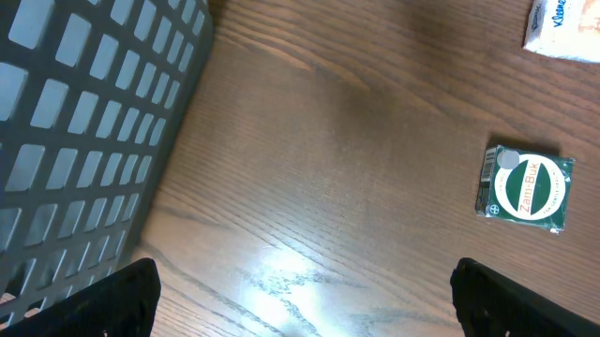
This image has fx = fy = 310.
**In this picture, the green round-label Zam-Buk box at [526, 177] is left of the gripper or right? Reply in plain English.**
The green round-label Zam-Buk box at [526, 177] lies to the gripper's right.

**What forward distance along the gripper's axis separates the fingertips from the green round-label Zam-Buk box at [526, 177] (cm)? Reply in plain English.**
The axial distance from the jaws to the green round-label Zam-Buk box at [526, 177] is 15.8 cm.

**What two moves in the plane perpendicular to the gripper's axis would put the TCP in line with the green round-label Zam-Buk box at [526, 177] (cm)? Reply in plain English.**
The sideways and vertical offset from the gripper's axis to the green round-label Zam-Buk box at [526, 177] is 19.2 cm right and 4.7 cm down.

